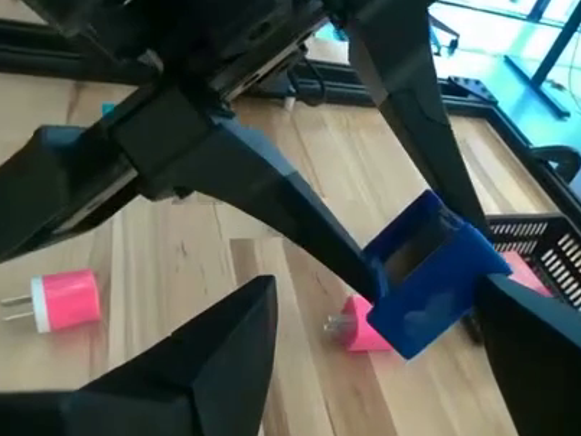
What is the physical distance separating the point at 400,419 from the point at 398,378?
1.18 inches

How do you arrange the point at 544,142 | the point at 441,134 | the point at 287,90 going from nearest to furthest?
the point at 441,134
the point at 287,90
the point at 544,142

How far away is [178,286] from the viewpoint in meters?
0.356

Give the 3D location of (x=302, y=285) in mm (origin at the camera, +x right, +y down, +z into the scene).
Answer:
(10, 54, 381)

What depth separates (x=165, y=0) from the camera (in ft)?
0.361

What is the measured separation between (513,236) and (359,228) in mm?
152

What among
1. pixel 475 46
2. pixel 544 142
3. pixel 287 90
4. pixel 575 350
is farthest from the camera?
pixel 475 46

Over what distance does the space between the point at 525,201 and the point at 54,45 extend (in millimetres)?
563

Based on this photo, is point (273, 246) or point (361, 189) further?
point (361, 189)

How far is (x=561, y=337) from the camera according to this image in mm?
69

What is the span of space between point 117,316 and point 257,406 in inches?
10.45

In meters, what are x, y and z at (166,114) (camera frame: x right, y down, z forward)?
(-0.031, -0.026, 0.121)

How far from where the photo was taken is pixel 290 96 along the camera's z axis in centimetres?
55.2

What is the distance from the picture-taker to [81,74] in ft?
1.663

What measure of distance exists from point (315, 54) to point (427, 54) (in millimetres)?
577

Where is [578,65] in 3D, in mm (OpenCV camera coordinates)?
(2299, -1217, 3461)

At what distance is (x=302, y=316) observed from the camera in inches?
14.17

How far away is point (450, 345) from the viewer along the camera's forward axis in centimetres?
36.8

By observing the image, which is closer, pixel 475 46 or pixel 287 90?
pixel 287 90

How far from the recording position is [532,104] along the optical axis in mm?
2880

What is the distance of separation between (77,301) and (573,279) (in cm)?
42.1

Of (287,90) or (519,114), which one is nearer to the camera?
(287,90)

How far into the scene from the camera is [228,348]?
0.072 metres
